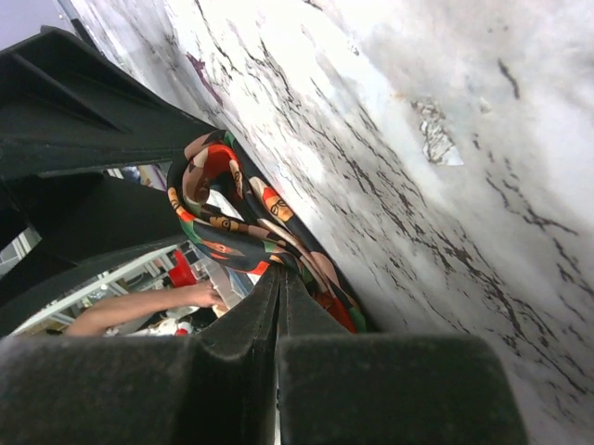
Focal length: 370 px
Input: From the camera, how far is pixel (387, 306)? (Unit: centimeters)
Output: 11 centimeters or so.
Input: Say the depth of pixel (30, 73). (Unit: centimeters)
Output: 13 centimeters from the camera.
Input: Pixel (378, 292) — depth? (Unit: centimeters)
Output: It's roughly 11 centimeters from the lens.
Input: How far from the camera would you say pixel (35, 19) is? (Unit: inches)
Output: That's 24 inches.
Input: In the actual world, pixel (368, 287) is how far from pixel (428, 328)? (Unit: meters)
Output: Looks like 0.02 meters.
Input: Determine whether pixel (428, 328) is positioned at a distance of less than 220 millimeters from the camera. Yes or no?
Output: yes
